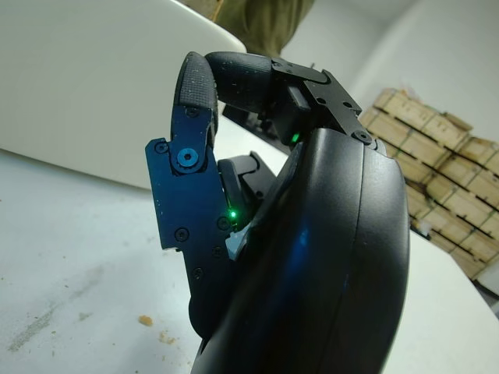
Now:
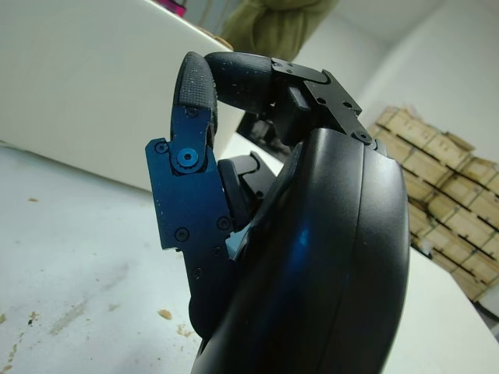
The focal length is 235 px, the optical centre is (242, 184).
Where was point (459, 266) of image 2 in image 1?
[457, 246]
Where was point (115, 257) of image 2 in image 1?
[88, 260]
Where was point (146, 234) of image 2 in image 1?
[126, 232]
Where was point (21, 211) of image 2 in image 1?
out of view
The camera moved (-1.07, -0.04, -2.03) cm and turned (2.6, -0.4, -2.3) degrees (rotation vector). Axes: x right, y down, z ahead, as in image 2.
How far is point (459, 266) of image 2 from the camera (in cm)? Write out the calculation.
Match in image 1: (457, 246)
Lens distortion: small
With the camera's turn undone = (457, 246) rotated by (-2.6, 0.4, 2.3) degrees = (460, 267)
Parallax in x = 460 − 459 = 1 px, too small to triangulate
Depth by eye ≈ 229.6 cm
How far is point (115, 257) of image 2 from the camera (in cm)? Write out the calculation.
Match in image 1: (88, 260)
Lens distortion: small
With the camera's turn undone = (88, 260) rotated by (-2.6, 0.4, 2.3) degrees = (85, 265)
Parallax in x = 85 − 115 = -30 px
Pixels from centre = 85 − 242 = -157 px
Depth = (focal length × move right − pixels from centre × move ahead) / parallax = (235 × (-1.07) − (-157) × (-2.03)) / (-30) = (-251.45 − 318.71) / (-30) = -570.16 / (-30) = 19.0 cm
